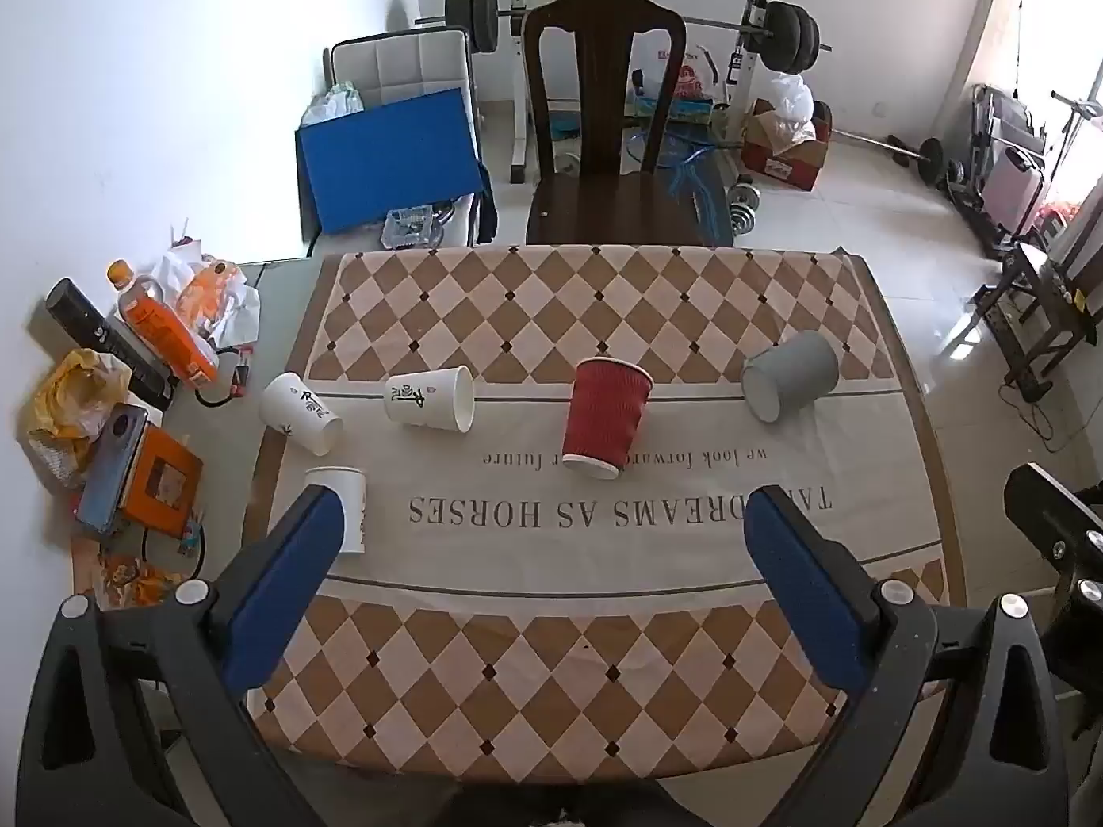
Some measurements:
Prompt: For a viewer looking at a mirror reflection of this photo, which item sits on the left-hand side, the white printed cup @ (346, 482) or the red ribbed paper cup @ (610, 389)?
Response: the red ribbed paper cup

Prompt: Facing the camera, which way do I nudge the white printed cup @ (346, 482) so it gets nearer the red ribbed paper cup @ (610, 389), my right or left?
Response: left

